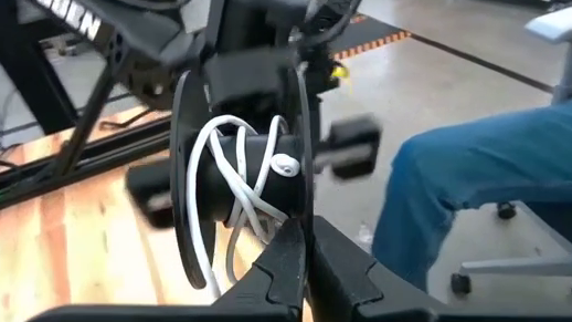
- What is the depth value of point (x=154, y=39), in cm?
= 29.5
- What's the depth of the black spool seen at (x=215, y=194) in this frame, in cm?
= 12.6
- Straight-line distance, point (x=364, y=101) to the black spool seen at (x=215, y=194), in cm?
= 195.9
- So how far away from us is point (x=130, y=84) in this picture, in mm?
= 307
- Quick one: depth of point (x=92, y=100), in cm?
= 50.2
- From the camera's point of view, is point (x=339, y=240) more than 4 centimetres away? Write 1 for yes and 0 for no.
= 1
